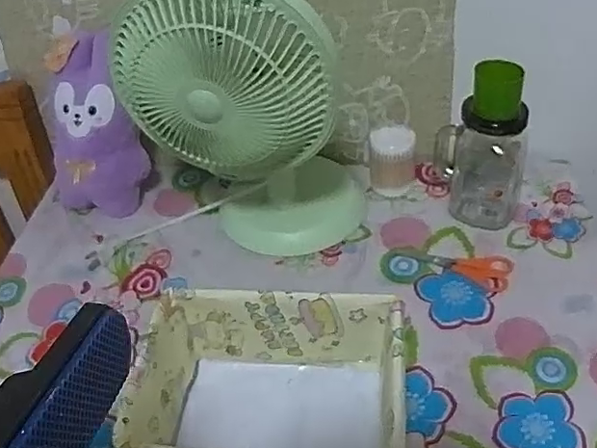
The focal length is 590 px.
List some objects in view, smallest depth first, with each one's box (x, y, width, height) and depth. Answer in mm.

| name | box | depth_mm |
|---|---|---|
| orange scissors | [415, 253, 98, 42] | 605 |
| glass jar | [434, 97, 94, 133] | 616 |
| purple plush toy | [53, 31, 98, 186] | 655 |

